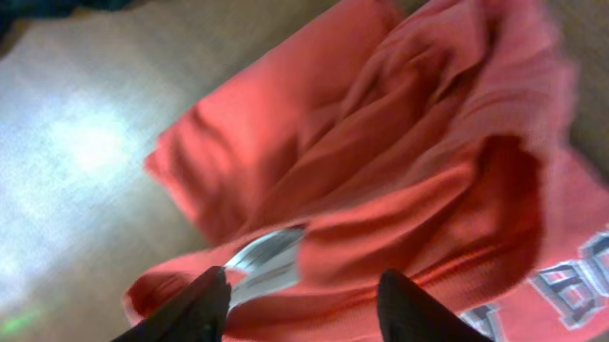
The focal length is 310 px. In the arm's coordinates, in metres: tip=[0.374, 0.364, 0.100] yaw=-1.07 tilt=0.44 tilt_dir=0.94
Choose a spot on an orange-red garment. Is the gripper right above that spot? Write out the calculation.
Orange-red garment: pixel (442, 71)
Spot straight below the gripper: (334, 219)
Gap right in the picture ~ 0.059 m
Gap up in the picture ~ 0.085 m
Picture right, in the arm's axes = (cos(yaw), sin(yaw)) = (cos(-1.07), sin(-1.07)) = (0.480, -0.877)
Picture up, in the arm's axes = (-sin(yaw), cos(yaw)) = (0.877, 0.480)
Move = gap right * picture right + gap up * picture up = 0.059 * (0.480, -0.877) + 0.085 * (0.877, 0.480) = (0.103, -0.011) m
New position = tip + move = (0.374, 0.364) + (0.103, -0.011) = (0.477, 0.353) m
Distance to move = sqrt(0.103**2 + (-0.011)**2) = 0.104 m
Lined up (within 0.02 m)? 0.104 >= 0.02, so no
